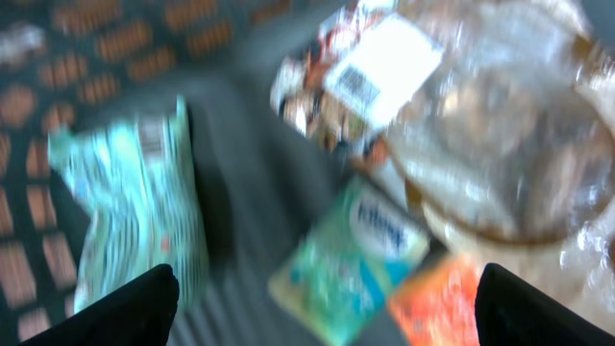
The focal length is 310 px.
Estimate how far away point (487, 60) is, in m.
0.154
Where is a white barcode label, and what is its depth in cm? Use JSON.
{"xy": [375, 81], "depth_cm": 16.0}
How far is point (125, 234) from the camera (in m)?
0.170
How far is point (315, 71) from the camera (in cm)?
16.9
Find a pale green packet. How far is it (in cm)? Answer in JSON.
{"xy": [363, 249], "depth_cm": 15.6}
